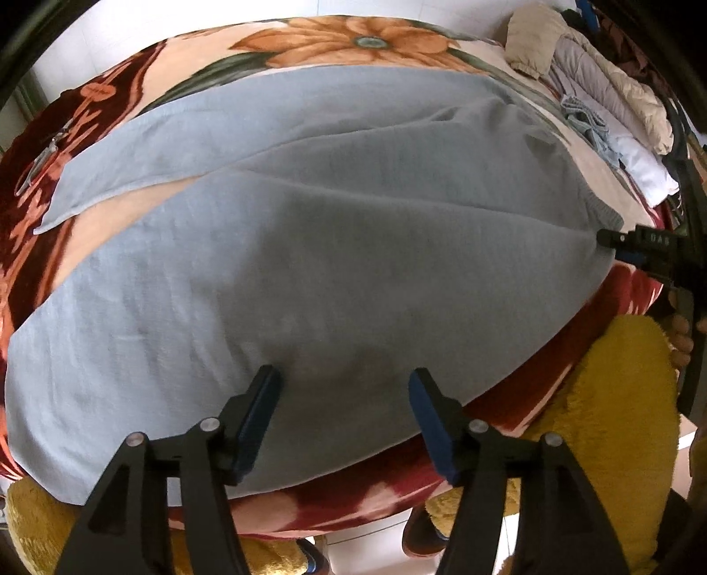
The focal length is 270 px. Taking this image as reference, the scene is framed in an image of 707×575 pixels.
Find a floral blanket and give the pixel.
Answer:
(344,40)

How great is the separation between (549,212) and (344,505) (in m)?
0.27

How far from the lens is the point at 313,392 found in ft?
0.40

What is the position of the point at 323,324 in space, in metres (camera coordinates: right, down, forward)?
(-0.009, 0.011, 0.131)

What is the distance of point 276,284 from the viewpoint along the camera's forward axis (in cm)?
13.5

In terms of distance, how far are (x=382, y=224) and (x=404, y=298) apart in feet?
0.14

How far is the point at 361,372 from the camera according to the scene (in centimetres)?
12.7

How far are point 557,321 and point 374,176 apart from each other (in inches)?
6.32

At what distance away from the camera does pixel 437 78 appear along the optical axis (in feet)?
0.77

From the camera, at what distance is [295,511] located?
0.394 ft

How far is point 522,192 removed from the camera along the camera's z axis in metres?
0.17

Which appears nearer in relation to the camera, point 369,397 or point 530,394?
point 369,397

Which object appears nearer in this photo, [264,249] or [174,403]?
[174,403]

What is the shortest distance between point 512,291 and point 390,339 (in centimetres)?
8.8

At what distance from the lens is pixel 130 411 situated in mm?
104

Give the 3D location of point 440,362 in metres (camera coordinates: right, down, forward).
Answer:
(0.051, 0.031, 0.132)

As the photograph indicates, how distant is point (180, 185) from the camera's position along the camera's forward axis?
5.94 inches

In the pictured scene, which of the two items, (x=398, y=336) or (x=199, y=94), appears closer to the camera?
(x=398, y=336)
